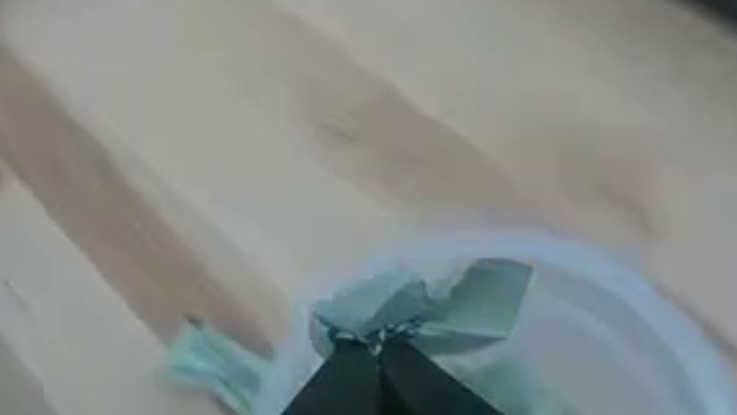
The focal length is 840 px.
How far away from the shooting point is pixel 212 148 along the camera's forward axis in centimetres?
32.2

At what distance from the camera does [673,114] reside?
0.991 feet

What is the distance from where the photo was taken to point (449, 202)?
11.78 inches

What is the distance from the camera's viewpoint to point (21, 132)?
0.338 metres

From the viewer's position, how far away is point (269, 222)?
1.001ft

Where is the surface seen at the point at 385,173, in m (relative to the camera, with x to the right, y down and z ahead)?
(0.005, -0.012, 0.307)

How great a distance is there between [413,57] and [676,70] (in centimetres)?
9.4

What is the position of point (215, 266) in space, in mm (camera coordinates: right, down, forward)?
(-56, 22, 300)

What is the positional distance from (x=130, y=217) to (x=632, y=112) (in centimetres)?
18.7

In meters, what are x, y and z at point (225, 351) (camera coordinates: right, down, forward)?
(-0.050, 0.050, 0.285)

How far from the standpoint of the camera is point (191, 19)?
0.351 metres

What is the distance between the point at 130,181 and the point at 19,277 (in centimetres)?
5.6

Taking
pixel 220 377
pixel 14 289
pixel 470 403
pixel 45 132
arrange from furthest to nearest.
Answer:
pixel 45 132 → pixel 14 289 → pixel 220 377 → pixel 470 403

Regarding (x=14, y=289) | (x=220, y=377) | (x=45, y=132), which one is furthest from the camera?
(x=45, y=132)

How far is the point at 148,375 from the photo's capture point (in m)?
0.285

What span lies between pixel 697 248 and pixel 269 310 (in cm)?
14.2

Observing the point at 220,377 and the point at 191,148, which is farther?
the point at 191,148

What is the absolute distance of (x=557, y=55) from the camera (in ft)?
1.046

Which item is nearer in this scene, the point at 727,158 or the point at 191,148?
the point at 727,158

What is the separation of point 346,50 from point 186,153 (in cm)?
7.5

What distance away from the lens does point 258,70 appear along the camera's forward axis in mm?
335

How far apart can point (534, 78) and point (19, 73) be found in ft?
0.705

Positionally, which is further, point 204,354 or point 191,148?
point 191,148
